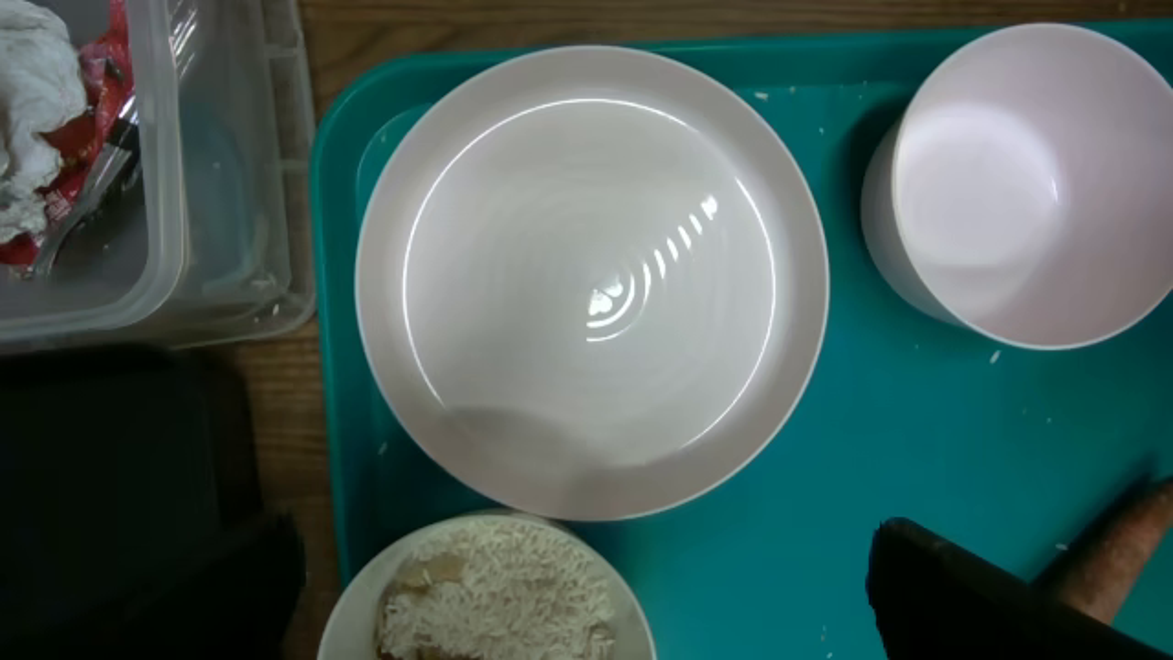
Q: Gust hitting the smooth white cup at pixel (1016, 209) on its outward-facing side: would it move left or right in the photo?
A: Left
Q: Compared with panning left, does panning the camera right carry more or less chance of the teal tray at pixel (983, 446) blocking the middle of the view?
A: More
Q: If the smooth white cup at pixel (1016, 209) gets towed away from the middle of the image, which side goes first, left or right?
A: Right
